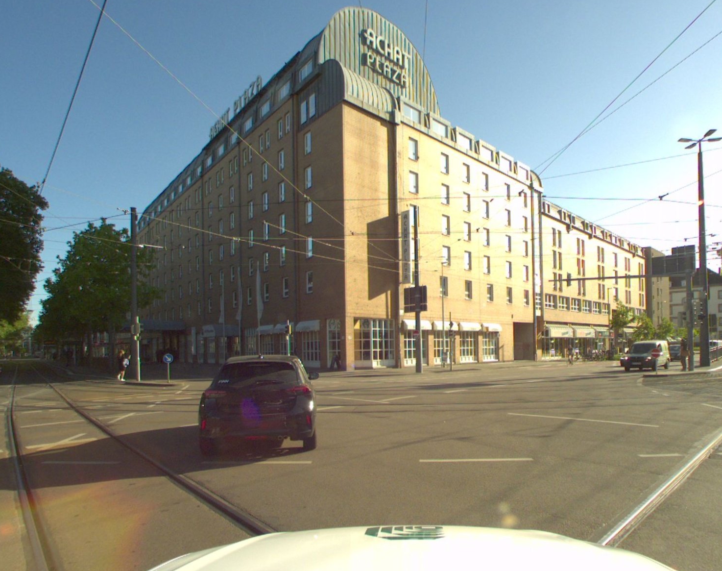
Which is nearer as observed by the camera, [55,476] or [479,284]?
[55,476]

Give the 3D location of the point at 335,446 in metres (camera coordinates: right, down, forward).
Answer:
(-0.38, 2.48, 7.25)

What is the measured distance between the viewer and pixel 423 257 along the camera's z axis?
4056 cm

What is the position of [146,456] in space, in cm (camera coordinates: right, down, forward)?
(-328, 260, 734)

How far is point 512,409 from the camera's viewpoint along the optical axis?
35.0 ft

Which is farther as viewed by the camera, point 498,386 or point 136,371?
point 136,371

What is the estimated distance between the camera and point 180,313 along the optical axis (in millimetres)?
67710

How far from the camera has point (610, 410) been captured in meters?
9.80

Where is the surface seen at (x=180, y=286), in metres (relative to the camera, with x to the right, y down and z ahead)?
(-24.24, 0.45, 67.18)

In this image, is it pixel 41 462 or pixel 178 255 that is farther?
pixel 178 255

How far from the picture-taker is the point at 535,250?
54.6 metres

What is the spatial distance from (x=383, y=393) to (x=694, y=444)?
10.5 meters

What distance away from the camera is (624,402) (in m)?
11.4

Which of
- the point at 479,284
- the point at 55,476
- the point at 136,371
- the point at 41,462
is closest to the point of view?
the point at 55,476

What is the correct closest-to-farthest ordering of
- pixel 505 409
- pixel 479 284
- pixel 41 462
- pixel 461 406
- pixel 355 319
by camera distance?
pixel 41 462, pixel 505 409, pixel 461 406, pixel 355 319, pixel 479 284

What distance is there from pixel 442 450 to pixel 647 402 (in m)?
7.56

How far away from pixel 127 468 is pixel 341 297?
93.0 feet

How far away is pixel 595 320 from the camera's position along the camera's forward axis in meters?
66.1

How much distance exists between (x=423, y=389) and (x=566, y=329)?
157ft

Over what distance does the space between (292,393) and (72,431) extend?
6.44 m

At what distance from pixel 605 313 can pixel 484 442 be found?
7111 centimetres

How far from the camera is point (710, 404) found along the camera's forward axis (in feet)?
34.4

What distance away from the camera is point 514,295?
50.7 m
